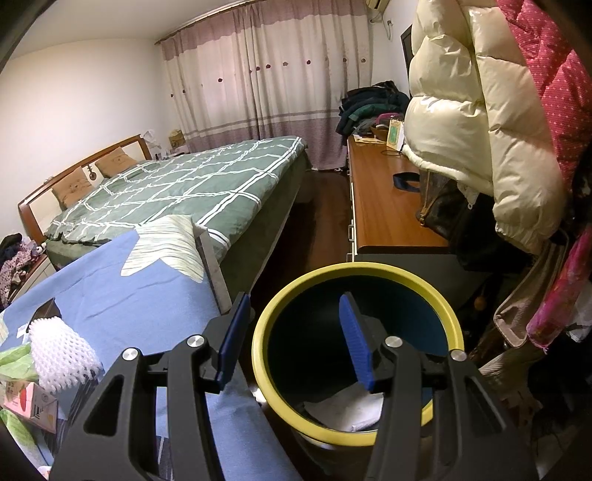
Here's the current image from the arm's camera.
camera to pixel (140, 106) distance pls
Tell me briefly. Pixel (140, 106) is at a depth of 219.8cm.
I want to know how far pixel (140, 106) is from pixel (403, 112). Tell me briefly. The real-world distance between pixel (140, 106) and pixel (403, 112) is approximately 326.6cm.
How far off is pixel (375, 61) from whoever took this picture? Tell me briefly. Pixel (375, 61) has a depth from the camera of 200.3cm.
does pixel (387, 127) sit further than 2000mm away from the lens no
